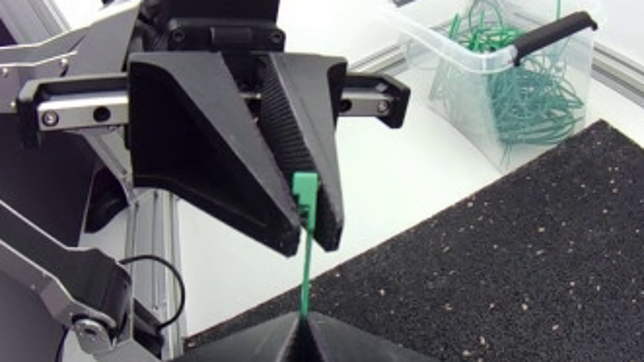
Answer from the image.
Input: So how far away from us is the spot at (489, 259) in this picture? Measure in centimeters.
Output: 41
Input: Relative to the spot at (111, 329), how far back does the spot at (405, 234) sit? Measure in centimeters.
Output: 10
Input: What is the depth value of the spot at (382, 224)? Measure in centimeters.
Output: 52
Input: between the spot at (541, 343) and the spot at (615, 218) which is further from camera
Output: spot at (615, 218)
